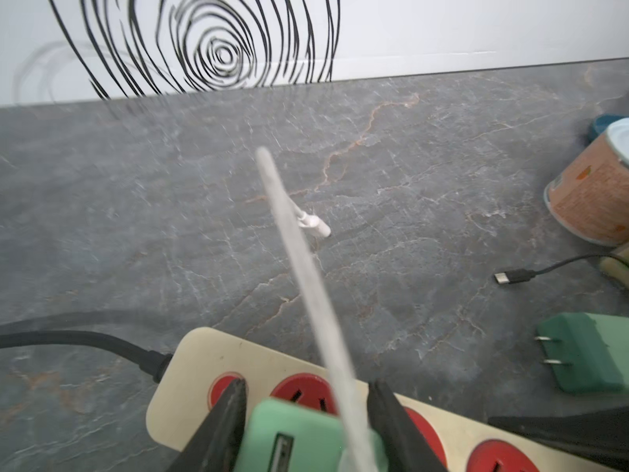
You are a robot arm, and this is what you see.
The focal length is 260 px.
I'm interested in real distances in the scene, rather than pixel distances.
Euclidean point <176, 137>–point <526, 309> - 34.0 cm.
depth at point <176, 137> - 27.1 cm.
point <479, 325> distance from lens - 18.5 cm.
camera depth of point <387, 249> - 21.3 cm.
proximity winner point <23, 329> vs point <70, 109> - Point <23, 329>.
